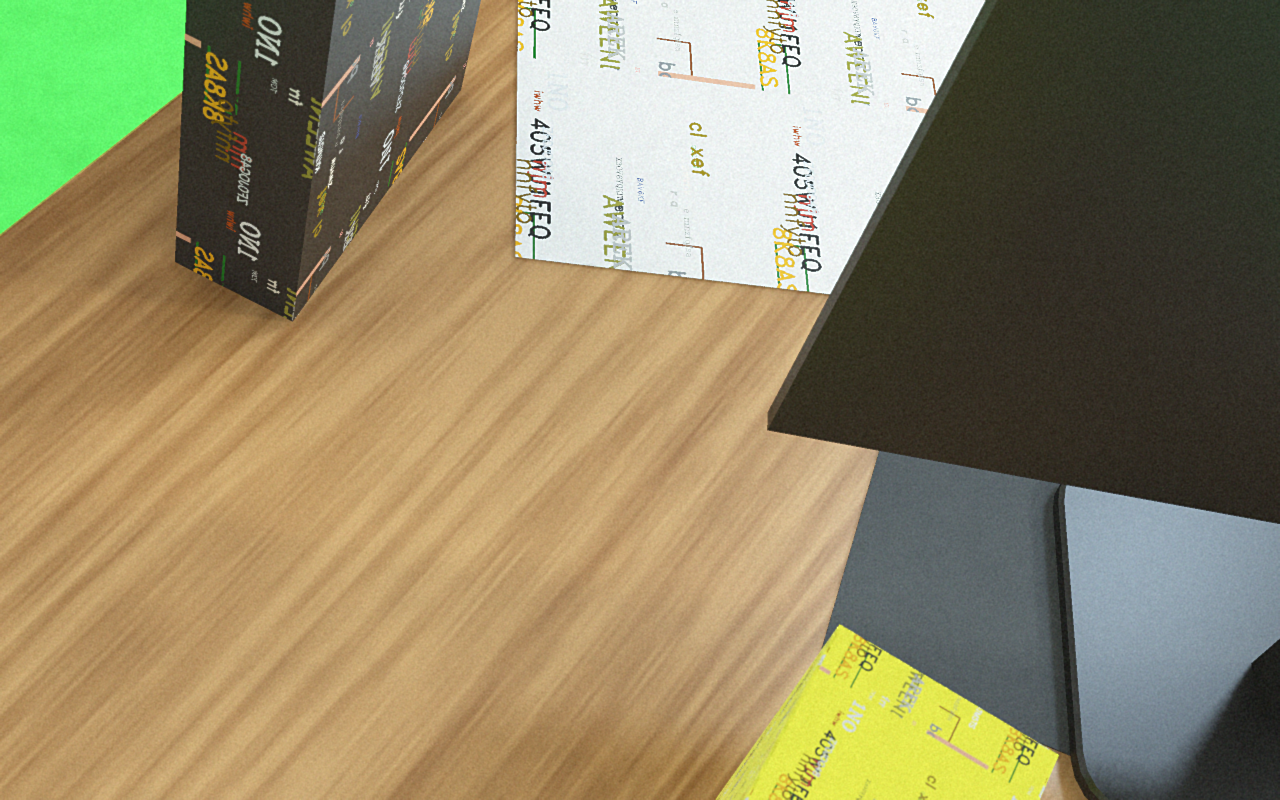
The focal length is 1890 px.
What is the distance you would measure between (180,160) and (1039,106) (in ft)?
1.191

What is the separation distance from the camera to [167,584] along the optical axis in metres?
0.722

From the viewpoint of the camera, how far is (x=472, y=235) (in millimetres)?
847

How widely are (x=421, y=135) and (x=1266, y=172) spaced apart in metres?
0.421

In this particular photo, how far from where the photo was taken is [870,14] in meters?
0.985

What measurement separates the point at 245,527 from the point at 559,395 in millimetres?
148

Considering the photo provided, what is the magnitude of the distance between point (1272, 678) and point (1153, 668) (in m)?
0.048

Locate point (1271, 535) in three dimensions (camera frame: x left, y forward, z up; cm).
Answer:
(-28.3, 84.5, -6.1)

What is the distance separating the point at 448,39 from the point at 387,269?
0.340 ft

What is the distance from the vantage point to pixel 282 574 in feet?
2.413

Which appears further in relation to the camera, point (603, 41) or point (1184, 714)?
point (603, 41)

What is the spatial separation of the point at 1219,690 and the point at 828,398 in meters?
0.252

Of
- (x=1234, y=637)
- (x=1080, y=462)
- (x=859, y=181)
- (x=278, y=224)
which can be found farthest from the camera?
(x=859, y=181)

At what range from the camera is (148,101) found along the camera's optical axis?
1.913 m

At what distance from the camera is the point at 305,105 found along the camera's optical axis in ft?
2.267

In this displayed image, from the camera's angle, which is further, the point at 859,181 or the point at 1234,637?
the point at 859,181

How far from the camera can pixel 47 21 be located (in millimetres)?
1940

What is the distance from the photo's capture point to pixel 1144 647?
796mm

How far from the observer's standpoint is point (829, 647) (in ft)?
1.784

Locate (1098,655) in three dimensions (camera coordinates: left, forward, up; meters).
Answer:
(-0.192, 0.789, -0.107)

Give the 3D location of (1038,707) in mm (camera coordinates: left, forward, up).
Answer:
(-165, 780, -127)

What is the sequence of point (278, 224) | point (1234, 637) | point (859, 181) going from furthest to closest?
point (859, 181) → point (1234, 637) → point (278, 224)
